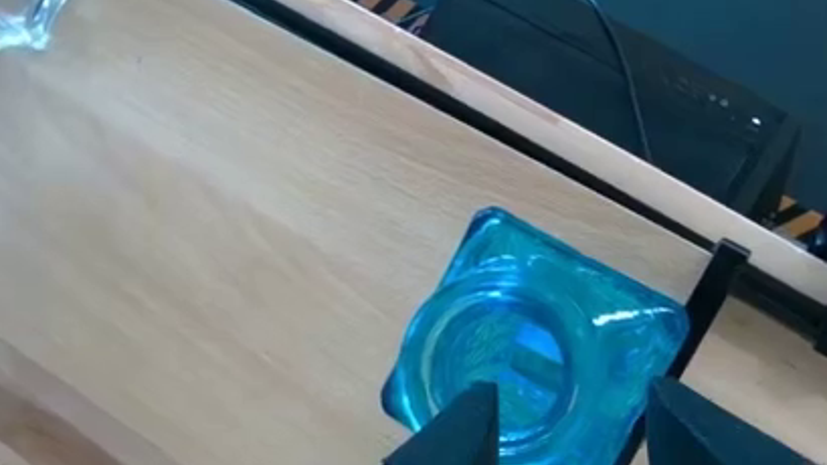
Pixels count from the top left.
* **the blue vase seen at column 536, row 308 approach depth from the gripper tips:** 5.9 centimetres
